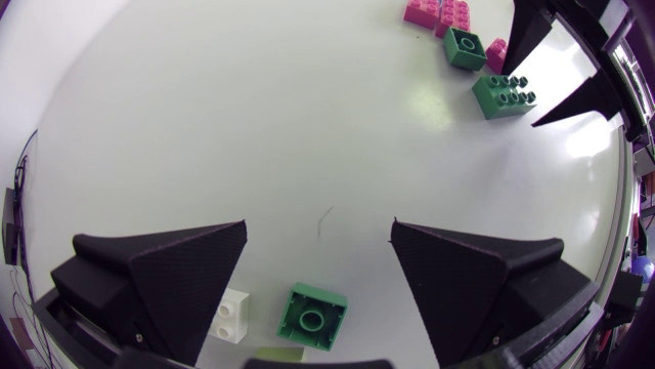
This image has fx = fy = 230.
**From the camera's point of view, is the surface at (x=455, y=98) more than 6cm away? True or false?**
true

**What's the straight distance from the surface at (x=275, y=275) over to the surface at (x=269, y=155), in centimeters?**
7.8

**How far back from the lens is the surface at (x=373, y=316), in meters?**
0.121

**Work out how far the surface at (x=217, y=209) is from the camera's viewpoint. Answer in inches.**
5.8

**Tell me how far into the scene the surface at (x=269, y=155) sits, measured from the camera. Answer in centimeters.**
15.4

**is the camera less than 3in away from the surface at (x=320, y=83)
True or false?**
false

